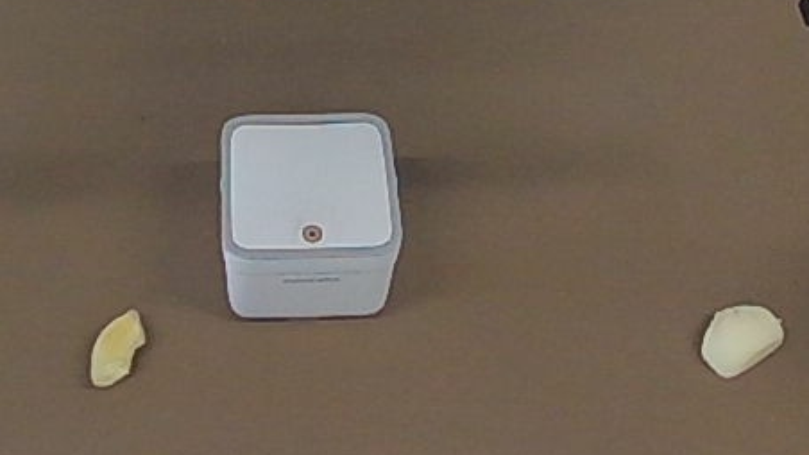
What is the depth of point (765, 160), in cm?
110.2
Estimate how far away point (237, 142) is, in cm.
95.3
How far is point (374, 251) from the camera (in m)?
0.90
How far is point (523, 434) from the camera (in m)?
0.93
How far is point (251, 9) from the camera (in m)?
1.21
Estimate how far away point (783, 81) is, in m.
1.16
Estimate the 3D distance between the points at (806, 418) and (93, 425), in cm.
60.8
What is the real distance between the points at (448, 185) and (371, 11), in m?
0.25
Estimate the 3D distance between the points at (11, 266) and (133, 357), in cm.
15.6
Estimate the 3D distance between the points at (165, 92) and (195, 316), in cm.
26.7
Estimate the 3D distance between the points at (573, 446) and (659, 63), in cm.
45.6
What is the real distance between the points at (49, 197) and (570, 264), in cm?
50.1
